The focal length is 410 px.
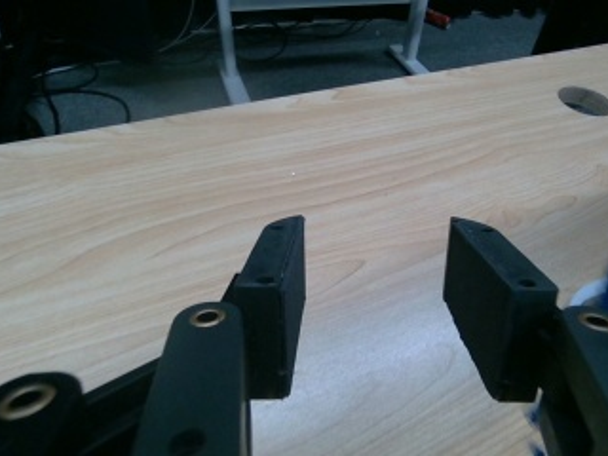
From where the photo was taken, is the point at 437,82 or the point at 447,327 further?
the point at 437,82

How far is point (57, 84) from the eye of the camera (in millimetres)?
1512

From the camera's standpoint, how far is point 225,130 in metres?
0.311

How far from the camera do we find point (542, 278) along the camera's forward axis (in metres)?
0.072

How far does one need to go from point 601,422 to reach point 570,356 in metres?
0.012

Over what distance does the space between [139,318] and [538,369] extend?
185mm

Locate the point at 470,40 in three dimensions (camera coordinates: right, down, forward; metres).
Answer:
(0.793, -0.893, 1.902)

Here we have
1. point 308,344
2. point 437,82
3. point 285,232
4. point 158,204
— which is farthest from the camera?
point 437,82

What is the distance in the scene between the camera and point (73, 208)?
25.7 cm

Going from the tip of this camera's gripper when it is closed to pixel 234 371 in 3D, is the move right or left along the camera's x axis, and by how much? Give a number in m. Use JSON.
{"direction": "left", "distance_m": 0.028}

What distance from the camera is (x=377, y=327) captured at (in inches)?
8.08

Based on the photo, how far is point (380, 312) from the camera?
21.1 cm

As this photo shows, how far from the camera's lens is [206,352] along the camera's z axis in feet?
0.201

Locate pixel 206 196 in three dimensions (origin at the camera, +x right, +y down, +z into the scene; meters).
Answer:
(-0.061, -0.020, 0.265)

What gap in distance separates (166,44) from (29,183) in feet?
5.248

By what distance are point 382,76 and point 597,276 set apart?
61.00 inches

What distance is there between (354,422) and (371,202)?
13.6cm

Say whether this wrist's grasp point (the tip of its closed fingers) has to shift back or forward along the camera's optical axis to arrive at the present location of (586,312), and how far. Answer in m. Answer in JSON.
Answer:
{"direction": "back", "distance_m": 0.048}

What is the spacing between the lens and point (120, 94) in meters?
1.484

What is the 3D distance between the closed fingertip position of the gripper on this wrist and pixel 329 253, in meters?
0.124

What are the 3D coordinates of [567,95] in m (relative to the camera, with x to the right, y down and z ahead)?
(0.246, -0.123, 0.364)

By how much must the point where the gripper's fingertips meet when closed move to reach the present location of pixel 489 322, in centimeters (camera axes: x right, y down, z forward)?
(1.8, 1.1, -3.4)

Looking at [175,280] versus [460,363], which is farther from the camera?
[175,280]

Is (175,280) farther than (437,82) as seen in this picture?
No

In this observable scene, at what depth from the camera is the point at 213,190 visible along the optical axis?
10.55 inches

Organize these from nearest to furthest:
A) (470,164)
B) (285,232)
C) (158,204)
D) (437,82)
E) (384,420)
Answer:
(285,232) → (384,420) → (158,204) → (470,164) → (437,82)

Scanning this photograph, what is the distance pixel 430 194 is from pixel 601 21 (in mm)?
1403
